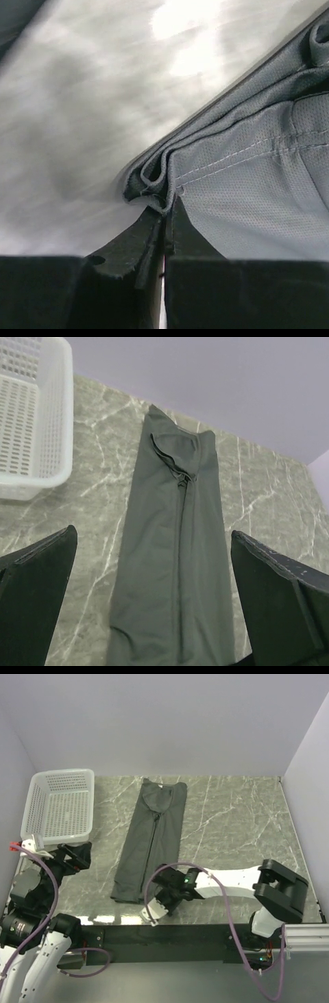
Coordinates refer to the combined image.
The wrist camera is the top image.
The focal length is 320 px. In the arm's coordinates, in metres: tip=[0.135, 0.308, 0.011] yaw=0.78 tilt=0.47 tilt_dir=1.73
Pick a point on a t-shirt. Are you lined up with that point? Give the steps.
T-shirt: pixel (275, 181)
Going straight down, the gripper lands at: (166, 201)
Error right in the image ≈ 0.055 m
Error up in the image ≈ 0.005 m
Image right, in the arm's axes = (cos(yaw), sin(yaw)) = (cos(0.78), sin(0.78)) = (0.711, 0.703)
Image up, in the arm's axes = (-sin(yaw), cos(yaw)) = (-0.703, 0.711)
Move = error right × image right + error up × image up = 0.055 × (0.711, 0.703) + 0.005 × (-0.703, 0.711) = (0.036, 0.042) m
New position = tip + move = (0.135, 0.308) + (0.036, 0.042) = (0.171, 0.350) m
Length of the move = √(0.036² + 0.042²) = 0.055 m
Lined up (within 0.02 m)? 0.055 ≥ 0.02, so no
